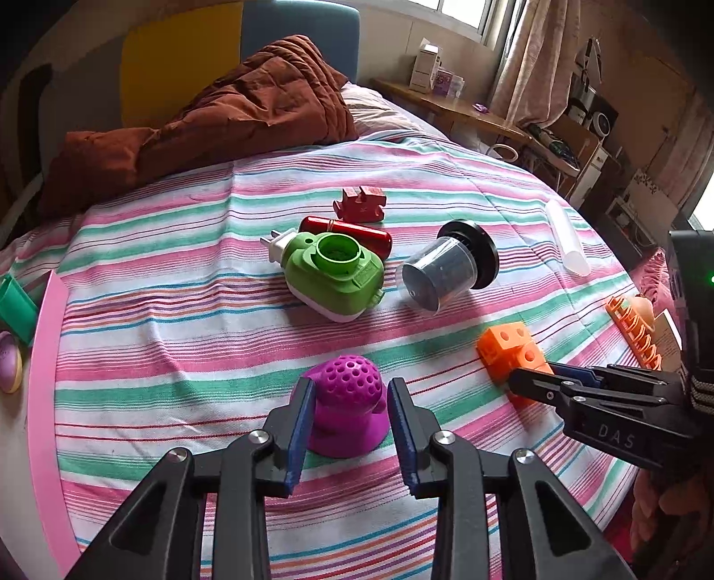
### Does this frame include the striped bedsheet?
yes

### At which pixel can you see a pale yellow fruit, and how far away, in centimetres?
I don't see a pale yellow fruit.

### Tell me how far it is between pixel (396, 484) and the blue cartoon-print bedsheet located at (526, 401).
There isn't a blue cartoon-print bedsheet in this view.

